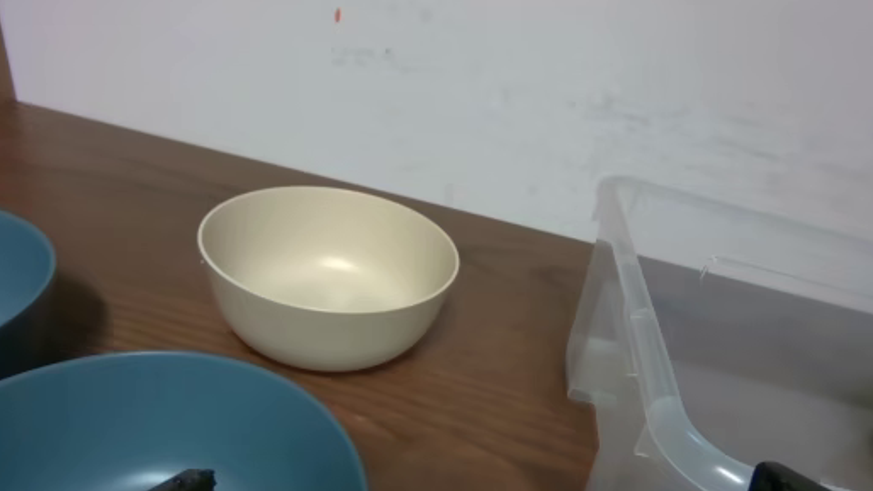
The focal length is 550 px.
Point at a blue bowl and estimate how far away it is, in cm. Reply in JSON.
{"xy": [56, 442], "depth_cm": 23.5}
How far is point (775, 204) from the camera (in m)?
0.579
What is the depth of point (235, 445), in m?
0.261
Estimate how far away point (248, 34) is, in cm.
56.0
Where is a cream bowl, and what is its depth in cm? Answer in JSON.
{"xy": [333, 265], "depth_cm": 44.6}
